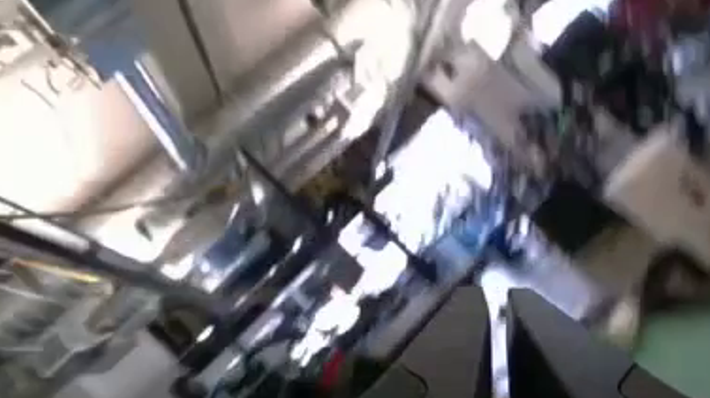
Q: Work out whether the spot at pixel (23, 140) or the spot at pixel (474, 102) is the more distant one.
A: The spot at pixel (474, 102)
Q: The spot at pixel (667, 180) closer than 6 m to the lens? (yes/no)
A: Yes
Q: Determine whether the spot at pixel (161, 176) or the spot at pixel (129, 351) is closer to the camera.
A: The spot at pixel (161, 176)
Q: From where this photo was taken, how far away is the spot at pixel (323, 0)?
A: 4.15 m
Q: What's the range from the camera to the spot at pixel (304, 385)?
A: 0.65 m
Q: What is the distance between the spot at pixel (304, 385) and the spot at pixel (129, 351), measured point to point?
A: 4.98 m
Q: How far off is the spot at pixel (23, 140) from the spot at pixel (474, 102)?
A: 3.01 m
